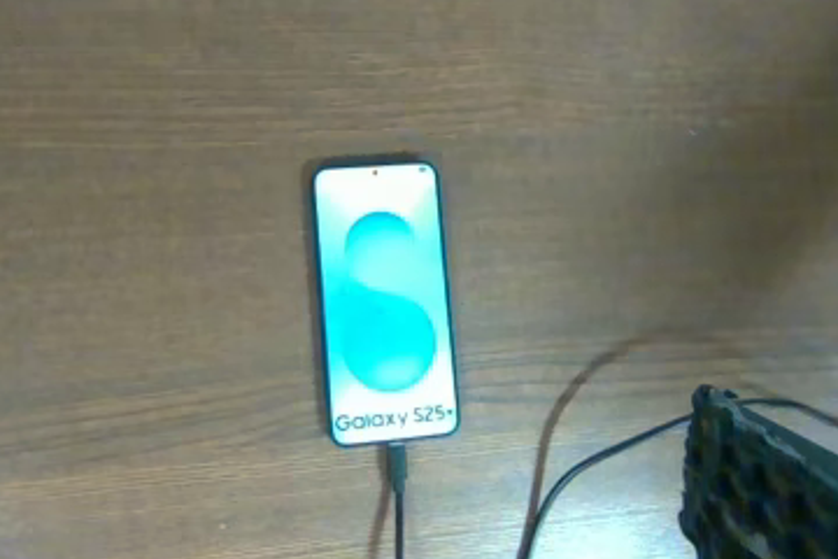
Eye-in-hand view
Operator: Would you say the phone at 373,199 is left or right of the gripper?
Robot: right
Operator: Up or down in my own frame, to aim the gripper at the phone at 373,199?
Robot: down
